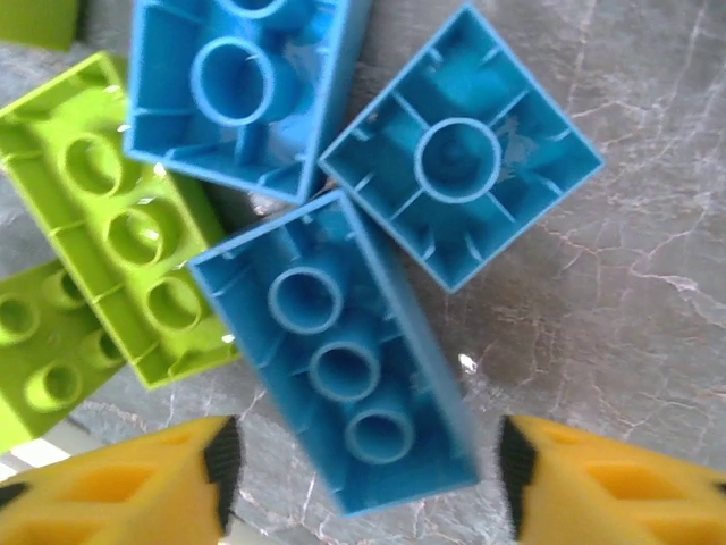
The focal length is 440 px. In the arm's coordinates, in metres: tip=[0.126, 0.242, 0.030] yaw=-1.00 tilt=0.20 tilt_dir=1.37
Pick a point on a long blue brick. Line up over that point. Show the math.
Long blue brick: pixel (340, 363)
Spot straight below the gripper: (369, 435)
Gap right in the picture ≈ -0.006 m
Gap up in the picture ≈ 0.016 m
Picture right, in the arm's axes = (cos(yaw), sin(yaw)) = (cos(-1.00), sin(-1.00)) = (0.540, -0.841)
Picture up, in the arm's axes = (-sin(yaw), cos(yaw)) = (0.841, 0.540)
Move = gap right × picture right + gap up × picture up = -0.006 × (0.540, -0.841) + 0.016 × (0.841, 0.540) = (0.010, 0.014) m
New position = tip + move = (0.126, 0.242) + (0.010, 0.014) = (0.136, 0.256) m
Length of the move = √(0.010² + 0.014²) = 0.017 m
Lined up already (within 0.02 m)? 0.017 < 0.02, so yes
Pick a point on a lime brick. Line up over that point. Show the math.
Lime brick: pixel (114, 227)
Spot straight below the gripper: (369, 435)
Gap right in the picture ≈ -0.054 m
Gap up in the picture ≈ 0.042 m
Picture right, in the arm's axes = (cos(yaw), sin(yaw)) = (cos(-1.00), sin(-1.00)) = (0.540, -0.841)
Picture up, in the arm's axes = (-sin(yaw), cos(yaw)) = (0.841, 0.540)
Move = gap right × picture right + gap up × picture up = -0.054 × (0.540, -0.841) + 0.042 × (0.841, 0.540) = (0.006, 0.068) m
New position = tip + move = (0.126, 0.242) + (0.006, 0.068) = (0.132, 0.310) m
Length of the move = √(0.006² + 0.068²) = 0.068 m
Lined up already (within 0.02 m)? 0.068 ≥ 0.02, so no
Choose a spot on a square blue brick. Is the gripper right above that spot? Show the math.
Square blue brick: pixel (459, 159)
Spot straight below the gripper: (369, 435)
Gap right in the picture ≈ 0.015 m
Gap up in the picture ≈ 0.055 m
Picture right, in the arm's axes = (cos(yaw), sin(yaw)) = (cos(-1.00), sin(-1.00)) = (0.540, -0.841)
Picture up, in the arm's axes = (-sin(yaw), cos(yaw)) = (0.841, 0.540)
Move = gap right × picture right + gap up × picture up = 0.015 × (0.540, -0.841) + 0.055 × (0.841, 0.540) = (0.054, 0.017) m
New position = tip + move = (0.126, 0.242) + (0.054, 0.017) = (0.180, 0.259) m
Length of the move = √(0.054² + 0.017²) = 0.057 m
Lined up (within 0.02 m)? 0.057 ≥ 0.02, so no
